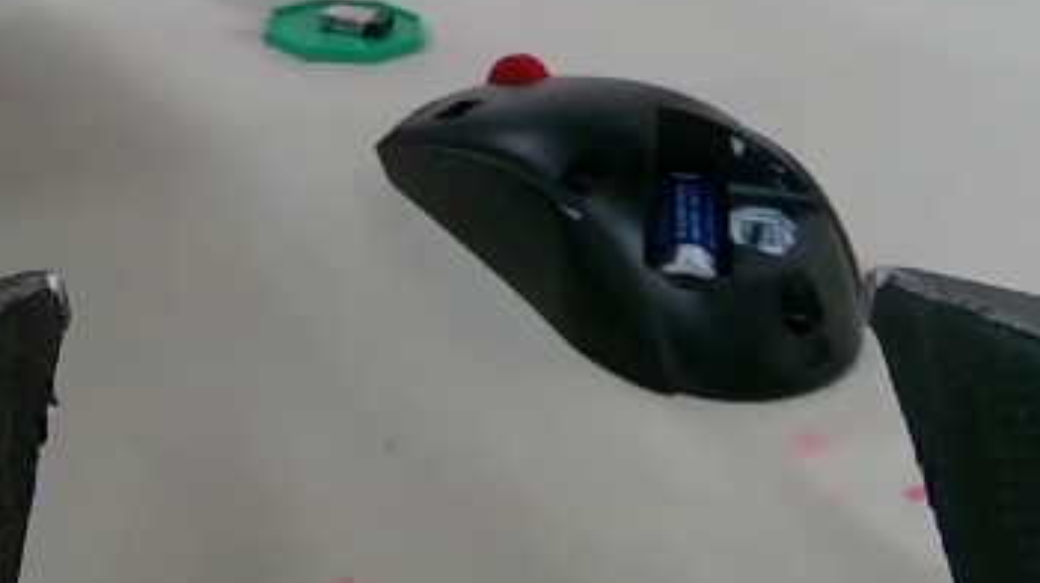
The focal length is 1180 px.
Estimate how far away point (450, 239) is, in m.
0.249
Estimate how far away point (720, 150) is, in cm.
21.3
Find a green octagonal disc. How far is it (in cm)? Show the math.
Location: (298, 34)
Opposite edges: (265, 29), (423, 29)
Span in pixels = 423 − 265 = 158 px
True span ≈ 4.7 cm
Depth = focal length × true span / span in pixels = 1180 × 4.7 / 158 = 35.1 cm
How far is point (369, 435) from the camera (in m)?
0.187
